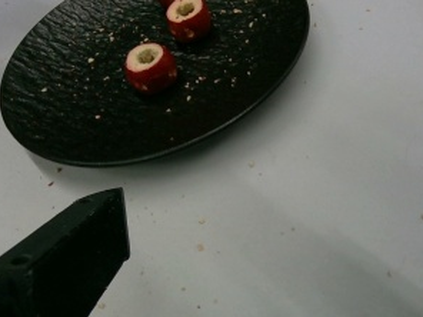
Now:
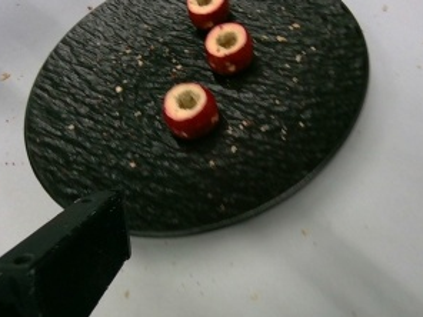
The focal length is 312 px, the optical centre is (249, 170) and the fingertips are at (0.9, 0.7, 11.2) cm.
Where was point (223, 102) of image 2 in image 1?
[183, 64]
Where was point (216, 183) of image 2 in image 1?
[170, 124]
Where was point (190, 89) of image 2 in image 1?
[150, 48]
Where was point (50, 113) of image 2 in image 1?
[26, 79]
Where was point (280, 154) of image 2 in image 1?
[229, 98]
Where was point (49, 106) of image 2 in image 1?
[25, 73]
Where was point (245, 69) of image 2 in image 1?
[203, 36]
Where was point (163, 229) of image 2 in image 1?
[118, 159]
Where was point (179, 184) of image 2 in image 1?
[137, 128]
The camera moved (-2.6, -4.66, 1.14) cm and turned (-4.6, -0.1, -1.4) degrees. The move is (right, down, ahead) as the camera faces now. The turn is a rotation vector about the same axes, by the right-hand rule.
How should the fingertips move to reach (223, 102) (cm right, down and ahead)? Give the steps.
In image 1: (183, 64)
Lens distortion: small
Corrected for the turn = (183, 64) rotated by (4.6, 0.1, 1.4) degrees = (184, 34)
Shift in y = 34 - 102 = -68 px
Pixels from centre = 34 - 170 = -136 px
Depth = (focal length × move down - pixels from centre × move ahead) / shift = (312 × (-4.66) - (-136) × 1.14) / (-68) = (-1453.92 - (-155.04)) / (-68) = -1298.88 / (-68) = 19.1 cm
Right of the camera = (x - centre x) × depth / focal length = (223 - 249) × 19.1 / 312 = -1.6 cm
Down from the camera = (y - centre y) × depth / focal length = (102 - 170) × 19.1 / 312 = -4.2 cm
From the fingertips = (right, down, depth) - fingertips = (-1.6, -4.2, 19.1) - (0.9, 0.7, 11.2) = (-2.5, -4.9, 7.9) cm
Is that point where the fingertips would close? no
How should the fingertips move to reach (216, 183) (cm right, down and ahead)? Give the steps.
In image 1: (170, 124)
Lens distortion: small
Corrected for the turn = (170, 124) rotated by (4.6, 0.1, 1.4) degrees = (171, 96)
Shift in y = 96 - 183 = -87 px
Pixels from centre = 96 - 170 = -74 px
Depth = (focal length × move down - pixels from centre × move ahead) / shift = (312 × (-4.66) - (-74) × 1.14) / (-87) = (-1453.92 - (-84.36)) / (-87) = -1369.56 / (-87) = 15.7 cm
Right of the camera = (x - centre x) × depth / focal length = (216 - 249) × 15.7 / 312 = -1.7 cm
Down from the camera = (y - centre y) × depth / focal length = (183 - 170) × 15.7 / 312 = 0.7 cm
From the fingertips = (right, down, depth) - fingertips = (-1.7, 0.7, 15.7) - (0.9, 0.7, 11.2) = (-2.6, 0.0, 4.5) cm
Is that point where the fingertips would close? no
